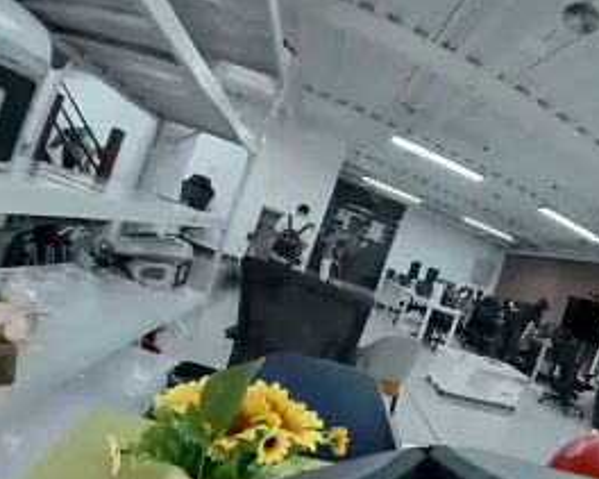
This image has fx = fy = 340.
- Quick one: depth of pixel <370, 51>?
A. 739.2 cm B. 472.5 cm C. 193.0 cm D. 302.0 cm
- D.
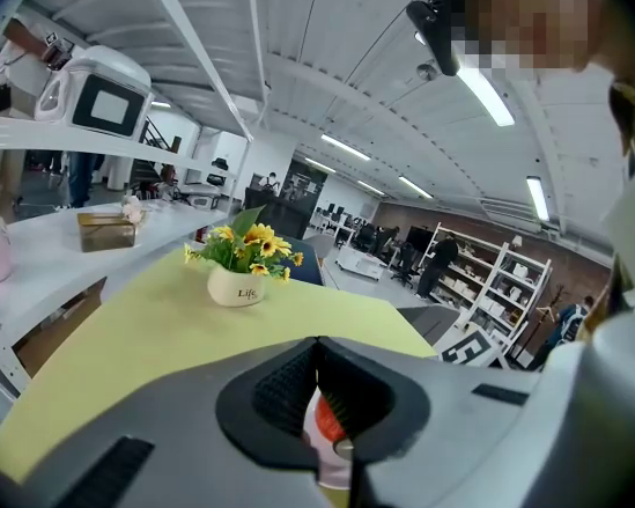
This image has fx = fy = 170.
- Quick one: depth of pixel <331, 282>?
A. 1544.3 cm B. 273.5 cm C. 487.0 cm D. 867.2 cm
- B.
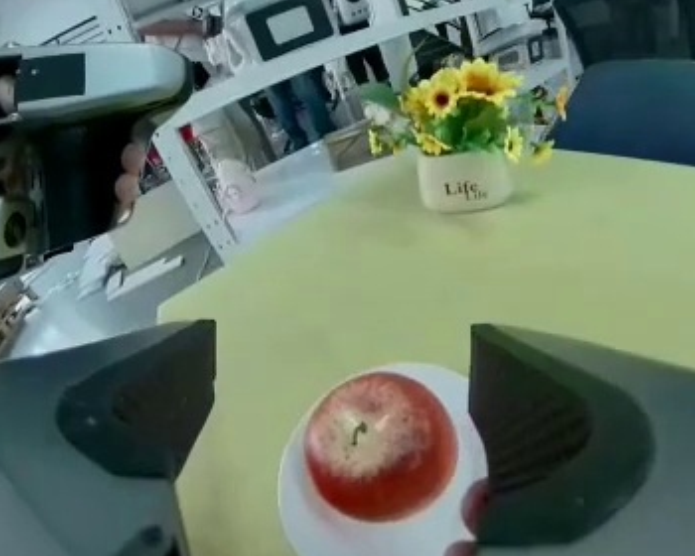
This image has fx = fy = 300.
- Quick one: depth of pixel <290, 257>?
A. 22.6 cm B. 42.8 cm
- B.
